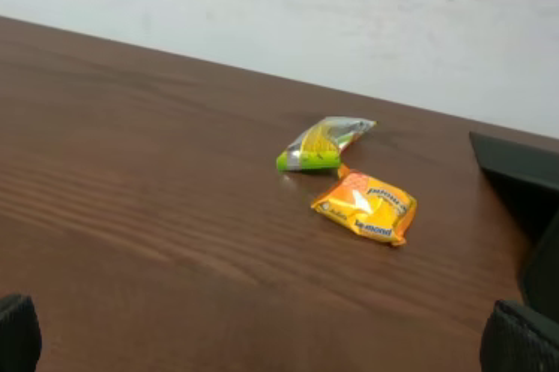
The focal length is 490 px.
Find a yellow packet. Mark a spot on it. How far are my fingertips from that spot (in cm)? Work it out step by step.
Where the fingertips would meet: at (253, 323), depth ≈ 9.5 cm
Yellow packet: at (368, 205), depth ≈ 38.0 cm
Ahead = object depth - fingertip depth = 38.0 - 9.5 = 28.5 cm
Right of the fingertips ≈ 8.7 cm
Down from the fingertips ≈ 0.8 cm
Straight-line distance = sqrt(ahead^2 + right^2 + down^2) = sqrt(28.5^2 + 8.7^2 + 0.8^2) = 29.8 cm
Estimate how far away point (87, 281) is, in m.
0.306
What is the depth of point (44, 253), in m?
0.321
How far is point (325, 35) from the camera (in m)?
0.627
